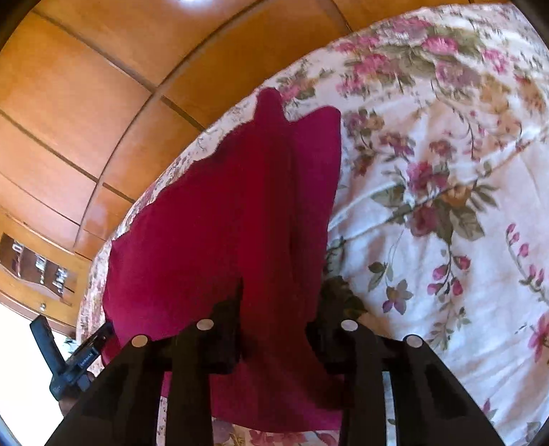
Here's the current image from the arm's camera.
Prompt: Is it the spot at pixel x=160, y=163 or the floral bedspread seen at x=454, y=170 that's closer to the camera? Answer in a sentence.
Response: Between the spot at pixel x=160, y=163 and the floral bedspread seen at x=454, y=170, the one that comes first in depth is the floral bedspread seen at x=454, y=170.

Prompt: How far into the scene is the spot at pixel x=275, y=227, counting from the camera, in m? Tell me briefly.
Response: The spot at pixel x=275, y=227 sits 0.120 m from the camera.

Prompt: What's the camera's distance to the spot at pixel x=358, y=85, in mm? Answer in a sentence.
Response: The range from the camera to the spot at pixel x=358, y=85 is 186 mm.

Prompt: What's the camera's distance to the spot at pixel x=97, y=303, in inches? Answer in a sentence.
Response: From the lens, the spot at pixel x=97, y=303 is about 17.1 in away.

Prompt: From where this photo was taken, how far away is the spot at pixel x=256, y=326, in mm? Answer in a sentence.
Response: In this image, the depth of the spot at pixel x=256, y=326 is roughly 90 mm.

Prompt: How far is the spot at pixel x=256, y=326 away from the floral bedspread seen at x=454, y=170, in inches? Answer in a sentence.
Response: Measured in 3D, the distance from the spot at pixel x=256, y=326 to the floral bedspread seen at x=454, y=170 is 5.3 in.

